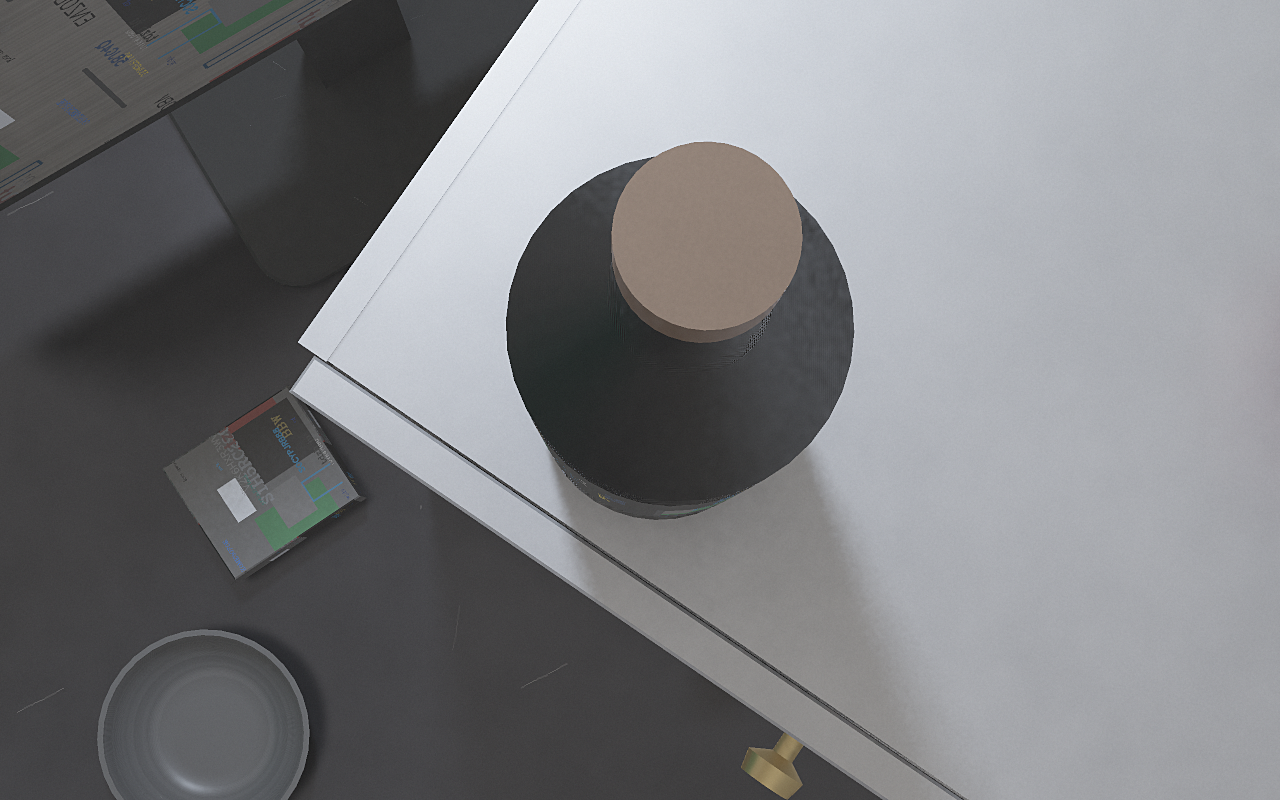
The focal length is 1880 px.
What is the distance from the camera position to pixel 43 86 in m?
0.799

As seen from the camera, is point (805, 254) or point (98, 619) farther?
point (98, 619)

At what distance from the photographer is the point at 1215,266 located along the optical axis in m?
0.602

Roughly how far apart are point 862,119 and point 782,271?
321mm

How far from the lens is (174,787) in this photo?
1017 mm

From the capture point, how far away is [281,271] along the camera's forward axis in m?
1.039

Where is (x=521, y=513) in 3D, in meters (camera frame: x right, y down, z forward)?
(-0.037, 0.036, 0.592)

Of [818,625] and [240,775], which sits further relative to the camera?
[240,775]

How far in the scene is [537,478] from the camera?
59.3 cm

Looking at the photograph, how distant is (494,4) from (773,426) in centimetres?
71.1

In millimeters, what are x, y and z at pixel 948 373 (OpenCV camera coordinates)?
(98, -8, 598)

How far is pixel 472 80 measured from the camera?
3.445ft

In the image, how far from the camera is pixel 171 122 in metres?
1.055

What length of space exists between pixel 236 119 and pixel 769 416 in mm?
725

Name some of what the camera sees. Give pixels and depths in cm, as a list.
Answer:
- bottle [679,330]: 30.0 cm
- box [264,483]: 101.1 cm

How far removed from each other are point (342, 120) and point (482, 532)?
0.793ft

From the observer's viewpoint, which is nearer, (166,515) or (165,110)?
(165,110)

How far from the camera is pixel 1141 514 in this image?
0.595 metres
